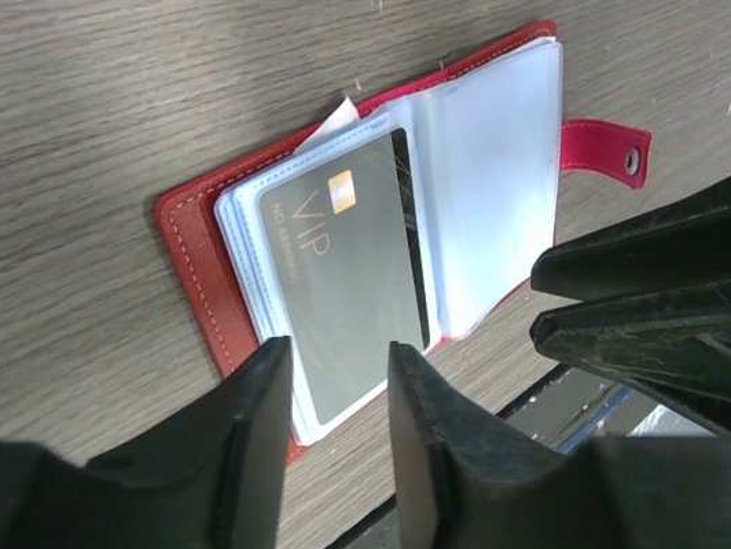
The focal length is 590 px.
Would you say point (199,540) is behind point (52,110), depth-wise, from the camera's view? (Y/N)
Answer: N
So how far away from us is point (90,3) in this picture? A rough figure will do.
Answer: The depth is 12 centimetres.
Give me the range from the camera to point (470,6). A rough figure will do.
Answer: It's 19 centimetres away.
